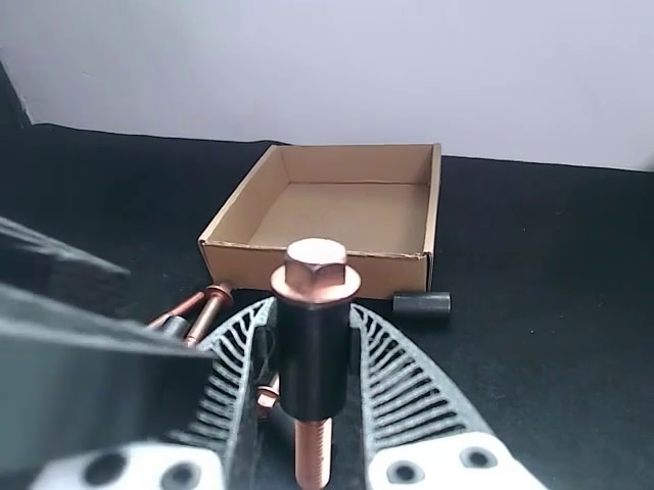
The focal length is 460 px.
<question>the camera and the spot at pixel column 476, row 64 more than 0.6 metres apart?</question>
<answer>no</answer>
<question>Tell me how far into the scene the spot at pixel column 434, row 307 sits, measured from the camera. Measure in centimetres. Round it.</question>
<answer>In this image, the depth of the spot at pixel column 434, row 307 is roughly 28 centimetres.</answer>
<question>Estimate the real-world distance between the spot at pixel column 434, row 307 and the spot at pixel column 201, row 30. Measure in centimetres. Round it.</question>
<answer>The distance of the spot at pixel column 434, row 307 from the spot at pixel column 201, row 30 is about 39 centimetres.</answer>
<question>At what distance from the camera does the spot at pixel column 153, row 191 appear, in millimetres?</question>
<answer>In camera coordinates, the spot at pixel column 153, row 191 has a depth of 468 millimetres.</answer>
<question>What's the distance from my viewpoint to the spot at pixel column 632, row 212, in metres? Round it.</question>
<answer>The spot at pixel column 632, row 212 lies at roughly 0.35 metres from the camera.</answer>
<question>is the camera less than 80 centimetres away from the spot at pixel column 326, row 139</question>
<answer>yes</answer>
